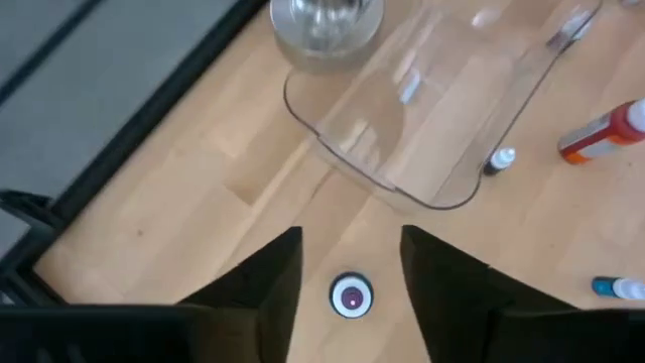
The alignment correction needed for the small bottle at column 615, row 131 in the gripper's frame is 23.9 cm to the right and 0.4 cm up.
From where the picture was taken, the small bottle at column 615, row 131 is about 27.8 cm away.
